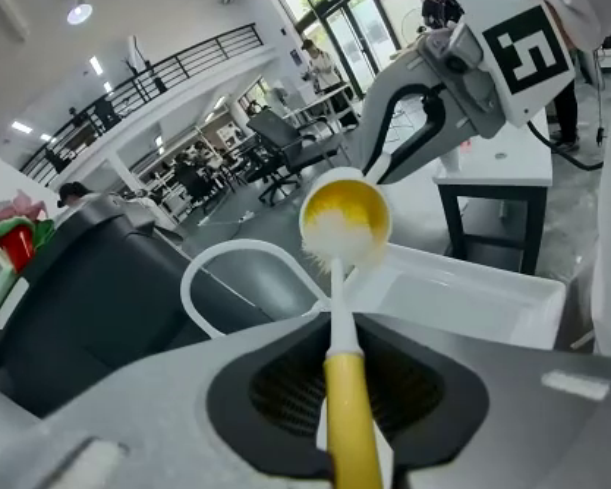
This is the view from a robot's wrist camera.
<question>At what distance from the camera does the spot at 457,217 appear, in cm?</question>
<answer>Close to 77.3 centimetres.</answer>
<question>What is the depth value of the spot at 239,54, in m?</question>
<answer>4.410 metres or so.</answer>
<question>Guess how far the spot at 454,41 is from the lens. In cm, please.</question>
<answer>Looks like 9.2 centimetres.</answer>
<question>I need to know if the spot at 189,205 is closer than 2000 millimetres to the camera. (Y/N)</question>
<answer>N</answer>
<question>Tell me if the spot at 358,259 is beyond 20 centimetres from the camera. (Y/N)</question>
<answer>N</answer>
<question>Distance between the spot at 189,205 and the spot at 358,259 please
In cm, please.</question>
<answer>Approximately 550.9 centimetres.</answer>
